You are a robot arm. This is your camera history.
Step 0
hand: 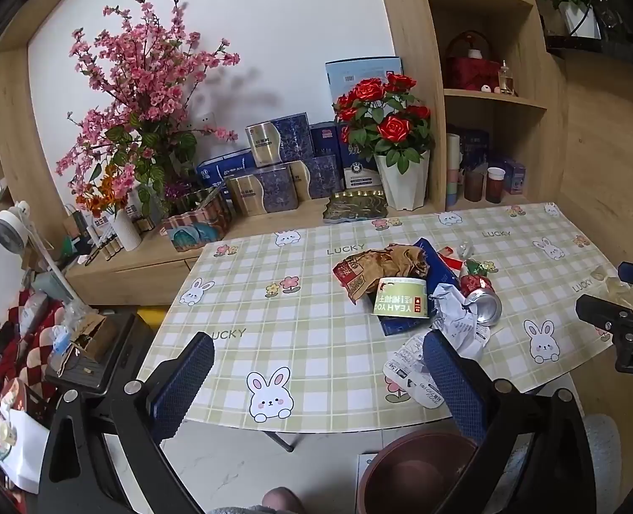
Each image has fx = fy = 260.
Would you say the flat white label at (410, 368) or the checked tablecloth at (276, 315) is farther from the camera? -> the checked tablecloth
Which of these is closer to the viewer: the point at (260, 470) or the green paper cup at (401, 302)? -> the green paper cup at (401, 302)
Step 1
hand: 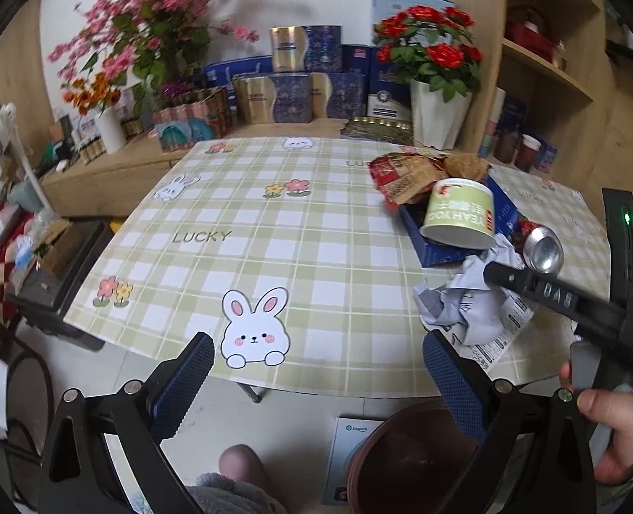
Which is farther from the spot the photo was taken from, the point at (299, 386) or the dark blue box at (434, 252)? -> the dark blue box at (434, 252)
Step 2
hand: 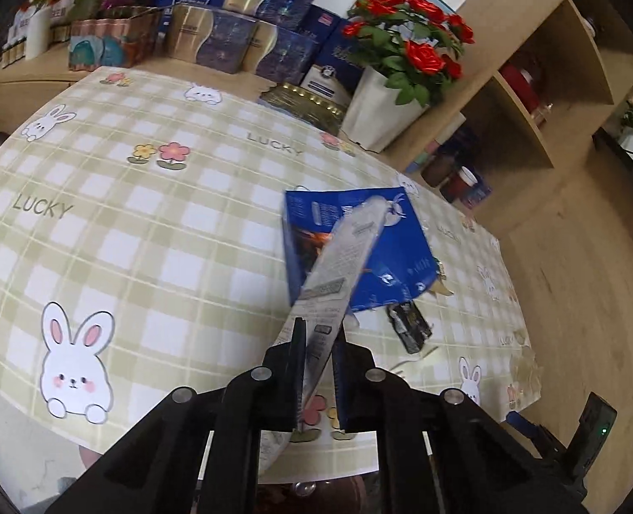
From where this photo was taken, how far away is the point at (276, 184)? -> 328 mm
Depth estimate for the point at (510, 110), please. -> 508 mm
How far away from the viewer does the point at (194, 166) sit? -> 276 mm
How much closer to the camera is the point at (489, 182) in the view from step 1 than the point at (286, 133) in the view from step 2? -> 124 mm
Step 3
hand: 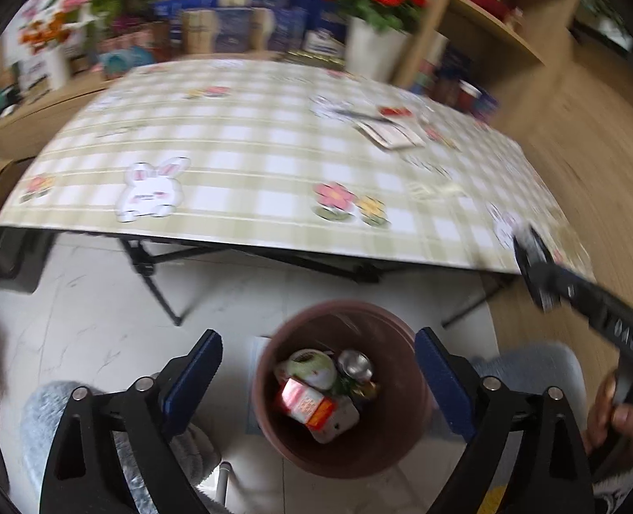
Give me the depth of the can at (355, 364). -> 438 mm
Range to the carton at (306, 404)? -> 358 mm
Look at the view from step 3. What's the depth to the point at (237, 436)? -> 500 mm
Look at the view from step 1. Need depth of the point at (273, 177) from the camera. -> 452 mm
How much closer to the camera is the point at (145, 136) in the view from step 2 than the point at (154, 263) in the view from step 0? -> 623 mm
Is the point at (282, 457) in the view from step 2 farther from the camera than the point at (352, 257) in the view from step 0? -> no
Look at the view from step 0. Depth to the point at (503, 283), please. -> 437 mm
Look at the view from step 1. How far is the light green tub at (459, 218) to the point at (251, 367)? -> 242 mm
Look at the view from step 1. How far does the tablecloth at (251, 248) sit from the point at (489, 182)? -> 338 mm
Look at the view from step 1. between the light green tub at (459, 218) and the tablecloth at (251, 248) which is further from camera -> the tablecloth
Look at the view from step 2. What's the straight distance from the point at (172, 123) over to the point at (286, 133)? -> 197 mm
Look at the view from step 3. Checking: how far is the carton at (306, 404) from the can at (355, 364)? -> 123 mm
